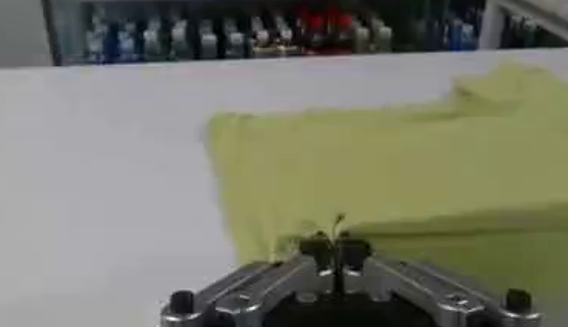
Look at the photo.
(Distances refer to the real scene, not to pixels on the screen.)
I want to know how far the point at column 217, row 276 is from the point at column 53, row 262.
=> 0.111 metres
I want to know how far the point at column 147, row 320 is from the point at column 254, row 47.
=> 1.140 metres
I want to know how far the point at column 367, row 25 is from the point at column 43, row 258.
=> 1.330 metres
What distance separates the point at column 53, row 262 from the camera?
=> 0.348 metres
Please tell me whether the point at column 254, row 47 or the point at column 43, row 258 is farther from the camera.
=> the point at column 254, row 47
